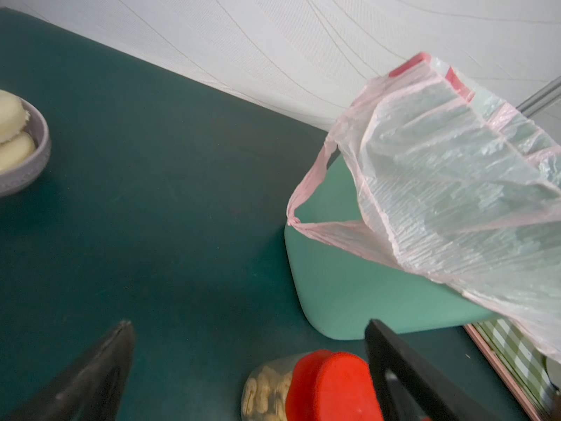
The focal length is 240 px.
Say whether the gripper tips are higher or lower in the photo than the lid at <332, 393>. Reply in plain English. The gripper tips are higher in the photo.
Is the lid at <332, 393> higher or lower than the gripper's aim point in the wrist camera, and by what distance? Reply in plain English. In the tool frame, the up-or-down offset from the tool line to the lid at <332, 393> is 7.8 centimetres down.
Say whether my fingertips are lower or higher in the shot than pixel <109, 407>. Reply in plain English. The fingertips are higher in the shot.
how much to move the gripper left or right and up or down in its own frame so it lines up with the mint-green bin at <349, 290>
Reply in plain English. The alignment correction needed for the mint-green bin at <349, 290> in the gripper's frame is 10.4 centimetres right and 9.7 centimetres down.
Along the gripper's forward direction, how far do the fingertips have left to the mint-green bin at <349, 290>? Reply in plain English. The mint-green bin lies ahead of the gripper tips, along the gripper axis, by 11.6 centimetres.
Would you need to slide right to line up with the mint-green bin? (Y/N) Y
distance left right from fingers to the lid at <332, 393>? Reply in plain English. The horizontal offset in the image from the tool tip to the lid at <332, 393> is 5.3 centimetres right.
